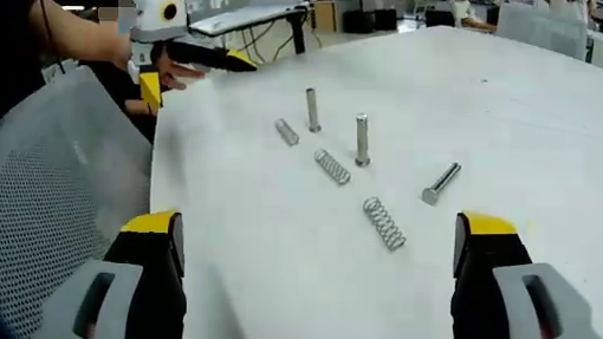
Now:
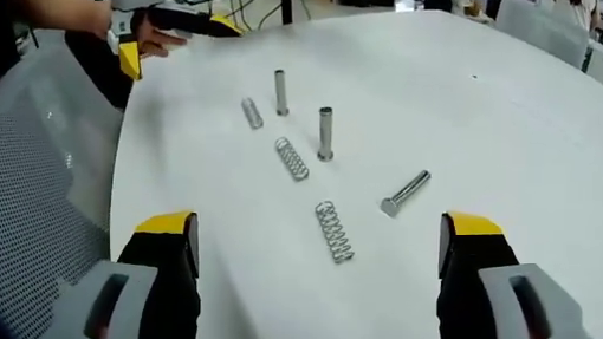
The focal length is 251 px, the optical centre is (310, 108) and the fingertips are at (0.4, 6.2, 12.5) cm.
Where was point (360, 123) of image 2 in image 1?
[388, 131]
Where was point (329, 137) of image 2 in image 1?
[365, 144]
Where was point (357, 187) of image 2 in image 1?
[397, 184]
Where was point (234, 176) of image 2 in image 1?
[278, 187]
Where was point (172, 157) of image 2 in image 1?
[209, 177]
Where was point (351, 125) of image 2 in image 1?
[382, 134]
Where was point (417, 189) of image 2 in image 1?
[451, 178]
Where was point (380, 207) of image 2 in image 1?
[420, 197]
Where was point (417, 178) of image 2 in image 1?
[449, 170]
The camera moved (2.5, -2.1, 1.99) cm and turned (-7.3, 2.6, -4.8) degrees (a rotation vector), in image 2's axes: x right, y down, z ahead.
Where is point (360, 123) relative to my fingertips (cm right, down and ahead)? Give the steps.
In image 1: (388, 131)
Lens distortion: small
Without the rotation = (388, 131) rotated by (7.3, -2.6, 4.8) degrees = (374, 105)
Parallax in y = 105 − 123 = -18 px
Pixels from centre = 105 − 108 = -3 px
Depth = (focal length × move down − pixels from centre × move ahead) ÷ parallax = (251 × (-2.1) − (-3) × 1.99) ÷ (-18) = (-527.1 − (-5.97)) ÷ (-18) = -521.13 ÷ (-18) = 29.0 cm
Right of the camera = (x − centre x) × depth ÷ focal length = (360 − 310) × 29.0 ÷ 251 = 5.8 cm
Down from the camera = (y − centre y) × depth ÷ focal length = (123 − 108) × 29.0 ÷ 251 = 1.7 cm
From the fingertips = (right, down, depth) − fingertips = (5.8, 1.7, 29.0) − (0.4, 6.2, 12.5) = (5.4, -4.5, 16.5) cm
Is that point where the fingertips would close? no
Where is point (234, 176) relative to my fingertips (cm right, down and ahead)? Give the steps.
In image 1: (278, 187)
Lens distortion: too large to triangulate
Depth by eye ≈ 22.7 cm
Right of the camera ≈ -7.3 cm
Down from the camera ≈ 6.5 cm
From the fingertips = (right, down, depth) − fingertips = (-7.3, 6.5, 22.7) − (0.4, 6.2, 12.5) = (-7.7, 0.3, 10.2) cm
Is that point where the fingertips would close? no
